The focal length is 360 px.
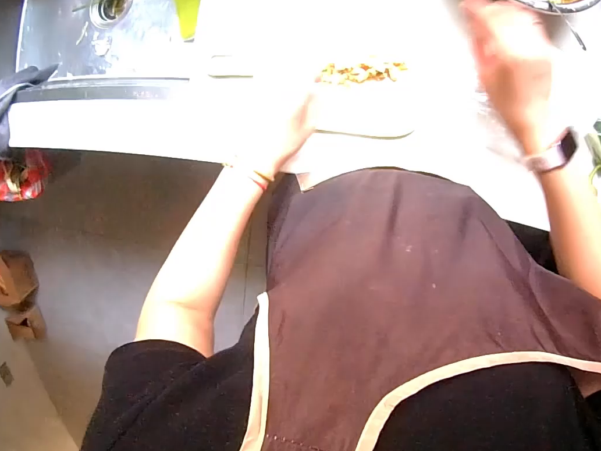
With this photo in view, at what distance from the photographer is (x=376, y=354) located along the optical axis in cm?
19.4

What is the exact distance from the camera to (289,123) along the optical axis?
0.376m

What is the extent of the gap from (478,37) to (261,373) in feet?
1.070

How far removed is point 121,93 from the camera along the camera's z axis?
1.510ft

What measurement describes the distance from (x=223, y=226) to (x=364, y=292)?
18.8cm

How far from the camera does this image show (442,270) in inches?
9.94

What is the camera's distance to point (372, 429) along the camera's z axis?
0.524 feet

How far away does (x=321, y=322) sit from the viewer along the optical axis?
21.4 centimetres

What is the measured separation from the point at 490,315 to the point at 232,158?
29.5cm

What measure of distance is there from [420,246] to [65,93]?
55.9 cm

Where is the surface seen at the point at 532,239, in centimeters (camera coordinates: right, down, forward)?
(36.1, 1.5, 47.8)

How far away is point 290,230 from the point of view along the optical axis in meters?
0.384

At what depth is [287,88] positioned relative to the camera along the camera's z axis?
0.379m

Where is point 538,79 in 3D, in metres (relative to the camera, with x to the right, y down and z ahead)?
(0.201, -0.133, 0.242)

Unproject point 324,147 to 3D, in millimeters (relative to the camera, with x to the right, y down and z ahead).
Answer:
(34, -111, 503)

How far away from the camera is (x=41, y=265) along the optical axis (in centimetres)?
136.5
